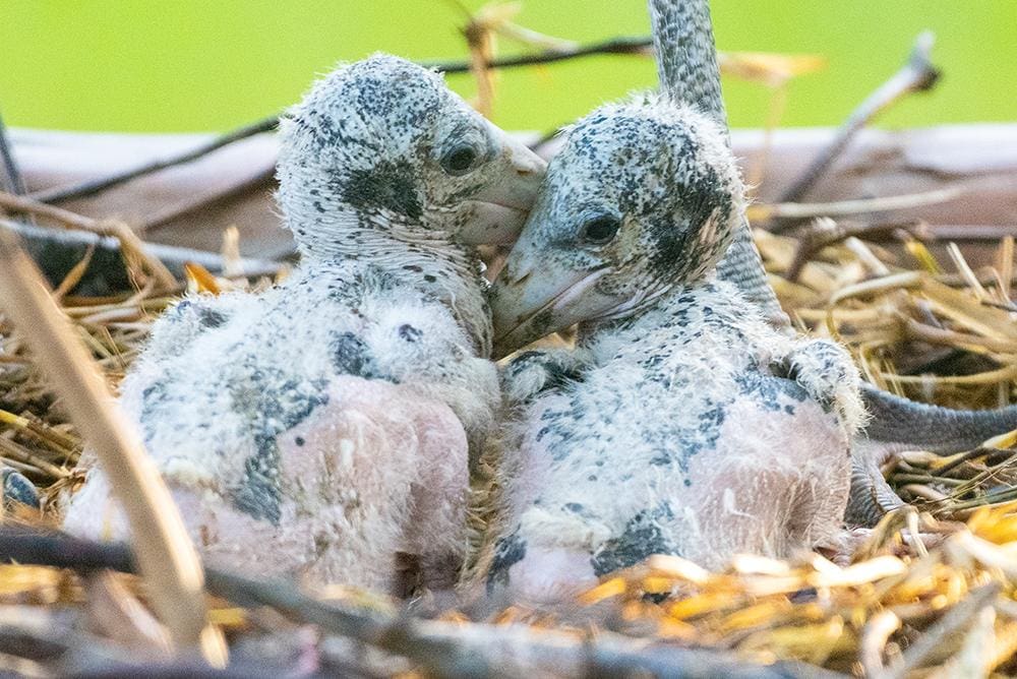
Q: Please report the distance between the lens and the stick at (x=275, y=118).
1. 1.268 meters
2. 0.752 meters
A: 2. 0.752 meters
